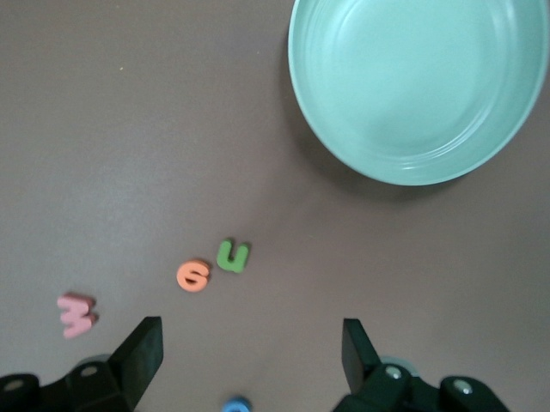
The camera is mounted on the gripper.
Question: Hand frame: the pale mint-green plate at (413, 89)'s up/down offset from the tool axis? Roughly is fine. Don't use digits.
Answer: Up by one hundred forty-two millimetres

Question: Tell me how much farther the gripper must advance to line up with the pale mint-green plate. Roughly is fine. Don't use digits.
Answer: One hundred eighteen millimetres

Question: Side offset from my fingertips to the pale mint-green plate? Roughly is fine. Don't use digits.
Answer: Right by one hundred twenty-two millimetres

